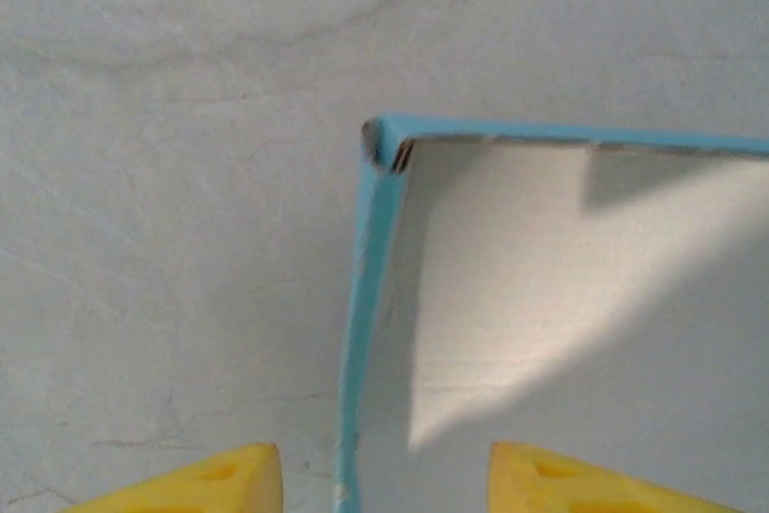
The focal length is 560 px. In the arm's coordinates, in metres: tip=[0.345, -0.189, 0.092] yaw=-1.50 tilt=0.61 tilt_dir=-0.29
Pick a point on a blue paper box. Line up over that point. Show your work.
Blue paper box: pixel (573, 289)
Where the gripper would land: (325, 412)
Offset right in the image ≈ 0.079 m
Offset up in the image ≈ 0.037 m
Image right, in the arm's axes = (cos(yaw), sin(yaw)) = (cos(-1.50), sin(-1.50)) = (0.071, -0.997)
Image up, in the arm's axes = (-sin(yaw), cos(yaw)) = (0.997, 0.071)
Move = offset right * image right + offset up * image up = 0.079 * (0.071, -0.997) + 0.037 * (0.997, 0.071) = (0.042, -0.076) m
Goal = tip + move = (0.345, -0.189) + (0.042, -0.076) = (0.387, -0.265) m
Distance to move = sqrt(0.042^2 + (-0.076)^2) = 0.087 m
Lined up already (within 0.02 m)? 0.087 >= 0.02, so no
